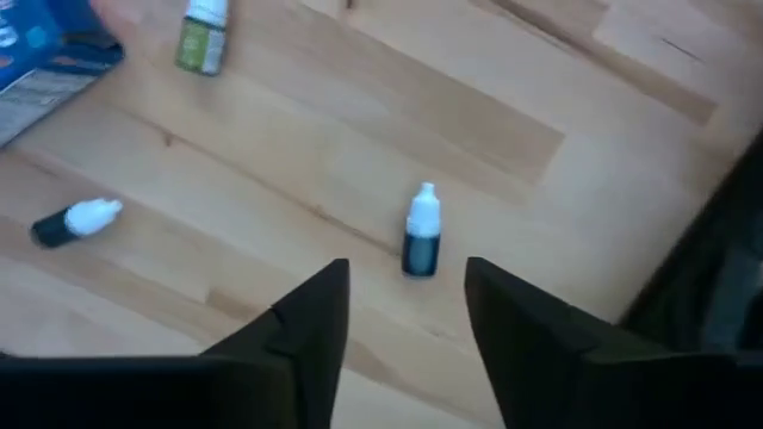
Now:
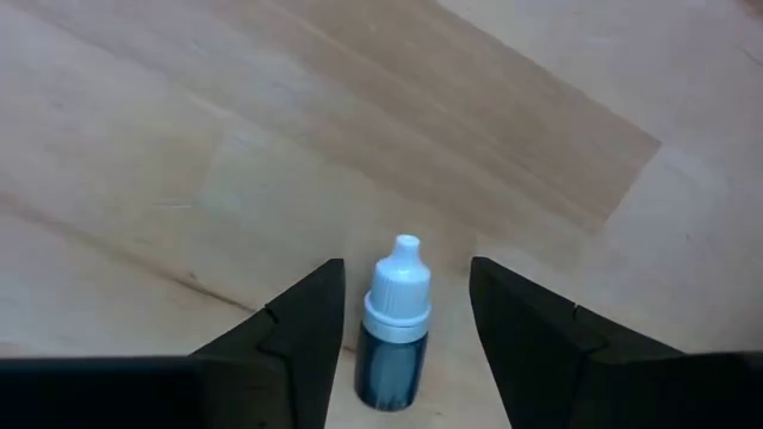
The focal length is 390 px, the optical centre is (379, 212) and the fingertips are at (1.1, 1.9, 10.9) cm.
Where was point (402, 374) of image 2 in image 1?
[426, 256]
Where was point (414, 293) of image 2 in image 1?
[431, 211]
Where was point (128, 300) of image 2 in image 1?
[285, 221]
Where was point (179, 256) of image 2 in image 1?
[313, 196]
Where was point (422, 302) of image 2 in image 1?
[437, 216]
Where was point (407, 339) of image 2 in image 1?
[429, 235]
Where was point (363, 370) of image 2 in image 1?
[406, 255]
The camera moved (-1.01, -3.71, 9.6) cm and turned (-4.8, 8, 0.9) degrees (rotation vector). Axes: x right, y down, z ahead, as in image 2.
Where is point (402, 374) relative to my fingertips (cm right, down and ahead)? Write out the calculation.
Match in image 1: (426, 256)
Lens distortion: small
Corrected for the turn = (426, 256) rotated by (4.8, -8, -0.9) degrees = (372, 223)
Disparity in y = 223 - 374 = -151 px
Pixels from centre = 223 - 212 = 11 px
Depth = (focal length * move down - pixels from centre * move ahead) / disparity = (390 * (-3.71) - 11 * 9.6) / (-151) = (-1446.9 - 105.6) / (-151) = -1552.5 / (-151) = 10.3 cm
Right of the camera = (x - centre x) * depth / focal length = (402 - 379) * 10.3 / 390 = 0.6 cm
Down from the camera = (y - centre y) * depth / focal length = (374 - 212) * 10.3 / 390 = 4.3 cm
From the fingertips = (right, down, depth) - fingertips = (0.6, 4.3, 10.3) - (1.1, 1.9, 10.9) = (-0.5, 2.4, -0.6) cm
Between the fingers? no
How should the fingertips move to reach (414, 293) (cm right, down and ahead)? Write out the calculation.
Match in image 1: (431, 211)
Lens distortion: small
Corrected for the turn = (431, 211) rotated by (4.8, -8, -0.9) degrees = (376, 178)
Disparity in y = 178 - 293 = -115 px
Pixels from centre = 178 - 212 = -34 px
Depth = (focal length * move down - pixels from centre * move ahead) / disparity = (390 * (-3.71) - (-34) * 9.6) / (-115) = (-1446.9 - (-326.4)) / (-115) = -1120.5 / (-115) = 9.7 cm
Right of the camera = (x - centre x) * depth / focal length = (414 - 379) * 9.7 / 390 = 0.9 cm
Down from the camera = (y - centre y) * depth / focal length = (293 - 212) * 9.7 / 390 = 2.0 cm
From the fingertips = (right, down, depth) - fingertips = (0.9, 2.0, 9.7) - (1.1, 1.9, 10.9) = (-0.2, 0.1, -1.2) cm
Between the fingers? yes
